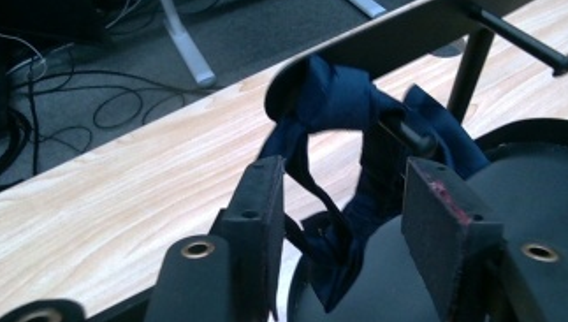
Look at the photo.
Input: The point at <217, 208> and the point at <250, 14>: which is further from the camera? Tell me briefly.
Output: Farther: the point at <250, 14>
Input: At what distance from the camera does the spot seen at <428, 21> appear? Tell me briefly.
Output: Roughly 5.3 inches from the viewpoint.
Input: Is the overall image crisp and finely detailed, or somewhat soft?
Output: The image is somewhat soft, with limited fine detail.
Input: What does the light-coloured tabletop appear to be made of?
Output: The tabletop appears to be made of wood or a wood-effect laminate.
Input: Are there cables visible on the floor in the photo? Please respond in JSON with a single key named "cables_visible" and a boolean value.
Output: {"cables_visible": true}
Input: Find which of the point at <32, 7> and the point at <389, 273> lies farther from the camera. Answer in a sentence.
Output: The point at <32, 7> is further away.
